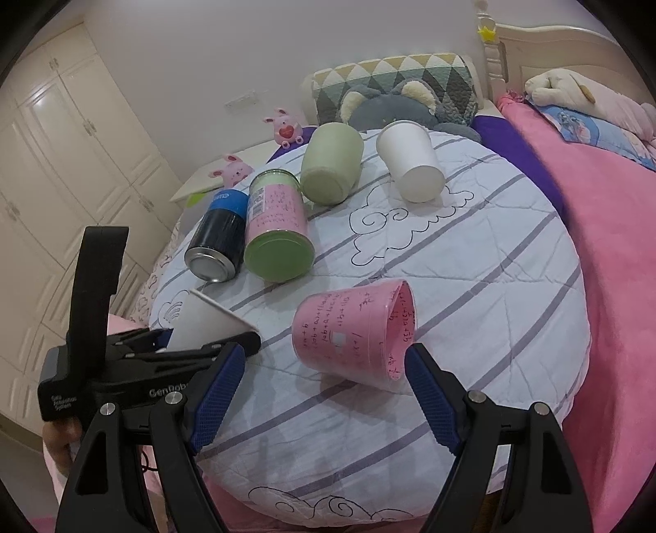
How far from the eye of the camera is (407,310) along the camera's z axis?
0.16m

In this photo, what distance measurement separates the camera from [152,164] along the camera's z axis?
4.937 feet

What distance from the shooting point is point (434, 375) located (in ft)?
0.28

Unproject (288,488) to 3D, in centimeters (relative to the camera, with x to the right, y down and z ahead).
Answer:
(-2.5, 14.8, 13.4)

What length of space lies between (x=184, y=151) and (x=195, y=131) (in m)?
0.25

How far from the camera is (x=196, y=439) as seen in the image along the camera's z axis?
6.1 cm

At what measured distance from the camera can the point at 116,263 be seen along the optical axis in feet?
0.35

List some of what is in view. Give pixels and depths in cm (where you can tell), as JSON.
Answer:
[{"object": "pink cup", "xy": [353, 336], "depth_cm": 13.1}, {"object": "pink bed", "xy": [615, 267]}]

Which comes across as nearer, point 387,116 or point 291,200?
point 291,200

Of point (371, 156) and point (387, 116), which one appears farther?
point (387, 116)

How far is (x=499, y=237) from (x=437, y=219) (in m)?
0.07

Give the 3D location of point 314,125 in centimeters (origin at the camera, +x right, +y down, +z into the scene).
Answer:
(-4.3, -69.8, 98.1)

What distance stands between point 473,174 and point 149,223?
2.04m

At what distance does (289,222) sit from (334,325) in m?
0.12

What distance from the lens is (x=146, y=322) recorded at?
1.04 m

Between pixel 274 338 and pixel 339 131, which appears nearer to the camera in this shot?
pixel 274 338

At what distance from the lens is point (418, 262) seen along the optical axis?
21.3 centimetres

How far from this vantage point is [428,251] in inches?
8.51
